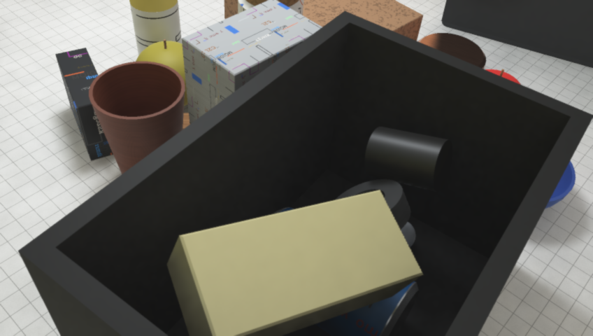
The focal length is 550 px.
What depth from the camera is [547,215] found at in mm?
536

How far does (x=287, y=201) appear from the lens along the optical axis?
50.7cm

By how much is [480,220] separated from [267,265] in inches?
9.53

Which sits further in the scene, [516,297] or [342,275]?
[516,297]

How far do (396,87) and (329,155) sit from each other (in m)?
0.119

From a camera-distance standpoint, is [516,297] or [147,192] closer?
[147,192]

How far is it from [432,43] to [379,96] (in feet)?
0.815

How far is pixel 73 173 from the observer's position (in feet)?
1.751

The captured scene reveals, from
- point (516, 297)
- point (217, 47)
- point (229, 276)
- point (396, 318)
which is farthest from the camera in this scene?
point (516, 297)

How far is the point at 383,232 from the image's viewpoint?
0.343 meters

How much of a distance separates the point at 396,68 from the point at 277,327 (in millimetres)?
231

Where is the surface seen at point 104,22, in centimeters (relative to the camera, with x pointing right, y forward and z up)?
(-24.9, 71.8, 18.9)

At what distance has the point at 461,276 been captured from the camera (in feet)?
1.564

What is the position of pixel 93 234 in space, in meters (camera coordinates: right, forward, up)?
(-0.107, 0.293, -0.035)

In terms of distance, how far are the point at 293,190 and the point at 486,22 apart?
0.399m

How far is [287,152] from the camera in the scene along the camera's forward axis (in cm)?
45.4

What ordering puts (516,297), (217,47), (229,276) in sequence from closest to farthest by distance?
(229,276)
(217,47)
(516,297)

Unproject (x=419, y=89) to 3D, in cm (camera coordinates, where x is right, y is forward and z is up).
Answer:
(9.6, 43.3, 6.1)

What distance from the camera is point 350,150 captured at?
0.519 metres

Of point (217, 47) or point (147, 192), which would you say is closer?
point (147, 192)

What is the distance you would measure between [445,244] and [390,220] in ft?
0.562

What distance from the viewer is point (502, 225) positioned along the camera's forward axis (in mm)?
461

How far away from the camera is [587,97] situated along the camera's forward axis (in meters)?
0.673
